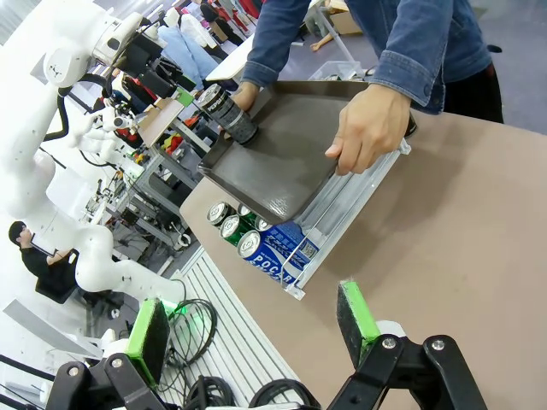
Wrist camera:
In three-dimensional space, how far apart are point (396, 301) and point (267, 172)? Roughly is fine.
=> 12 in
Say the depth of point (318, 345). Roughly is fine.
=> 19 in
nearer the camera? point (424, 153) or point (84, 20)
=> Point (84, 20)
Is it more than 30 in from the camera to point (396, 301)?
=> No
Distance from camera: which is greater, point (151, 123) or point (172, 72)?
=> Point (151, 123)
